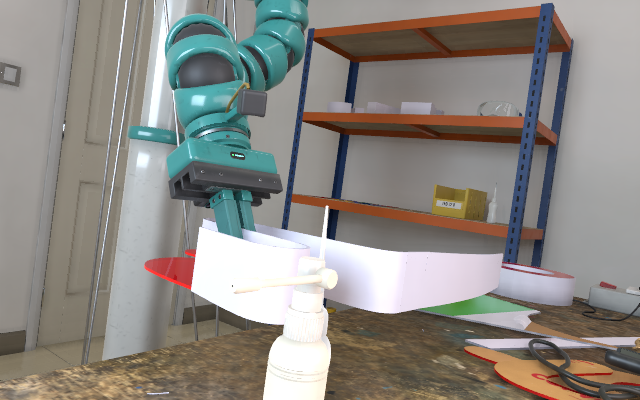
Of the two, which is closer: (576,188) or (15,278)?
(576,188)

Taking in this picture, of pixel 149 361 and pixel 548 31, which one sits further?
pixel 548 31

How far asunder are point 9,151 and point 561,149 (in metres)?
2.38

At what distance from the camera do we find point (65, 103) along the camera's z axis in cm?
231.8

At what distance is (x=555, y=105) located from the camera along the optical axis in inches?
82.88

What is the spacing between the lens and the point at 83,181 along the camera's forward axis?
2.45 metres

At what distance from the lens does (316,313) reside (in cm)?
29.3

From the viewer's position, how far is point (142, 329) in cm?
110.9

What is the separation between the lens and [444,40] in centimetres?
226.0

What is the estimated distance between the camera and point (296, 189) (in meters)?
2.92

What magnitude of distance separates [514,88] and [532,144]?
555 mm

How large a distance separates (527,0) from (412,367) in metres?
2.14

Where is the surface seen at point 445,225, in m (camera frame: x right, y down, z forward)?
(0.488, 0.099, 1.927)

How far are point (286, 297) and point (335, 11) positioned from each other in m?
2.71

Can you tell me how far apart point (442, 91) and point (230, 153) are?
209.0 centimetres

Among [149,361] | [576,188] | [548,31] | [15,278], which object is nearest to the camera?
[149,361]

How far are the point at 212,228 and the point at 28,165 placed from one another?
2.09m

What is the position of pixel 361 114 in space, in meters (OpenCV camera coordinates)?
(0.183, -0.378, 2.189)

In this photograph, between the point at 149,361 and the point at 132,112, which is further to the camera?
the point at 132,112

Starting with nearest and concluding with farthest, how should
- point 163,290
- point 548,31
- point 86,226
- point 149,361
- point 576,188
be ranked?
point 149,361 → point 163,290 → point 548,31 → point 576,188 → point 86,226

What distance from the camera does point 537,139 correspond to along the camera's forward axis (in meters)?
2.14

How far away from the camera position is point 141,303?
3.619 ft

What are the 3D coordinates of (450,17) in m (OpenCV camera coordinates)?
(0.519, -0.726, 1.969)
